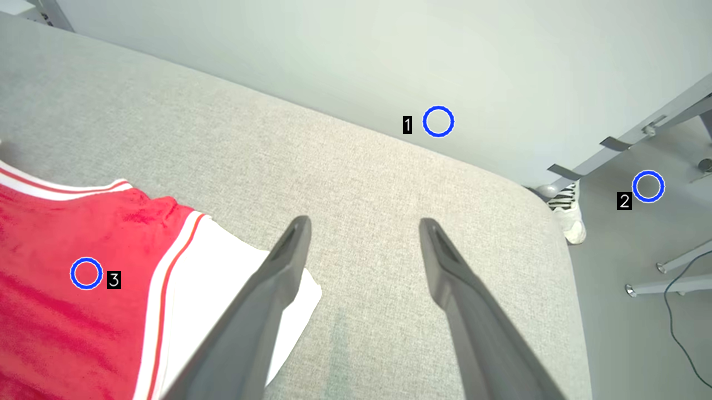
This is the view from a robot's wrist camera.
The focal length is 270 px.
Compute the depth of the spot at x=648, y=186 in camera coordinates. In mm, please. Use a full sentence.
Relative to the camera, the spot at x=648, y=186 sits at a depth of 1061 millimeters.

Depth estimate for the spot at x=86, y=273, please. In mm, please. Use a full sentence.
The camera sees the spot at x=86, y=273 at a depth of 198 millimeters.

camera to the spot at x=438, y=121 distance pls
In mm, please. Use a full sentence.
The z-distance from the camera to the spot at x=438, y=121 is 515 millimeters.

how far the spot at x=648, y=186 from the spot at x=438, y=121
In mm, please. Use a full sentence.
The direct distance between the spot at x=648, y=186 and the spot at x=438, y=121 works out to 1181 millimeters.

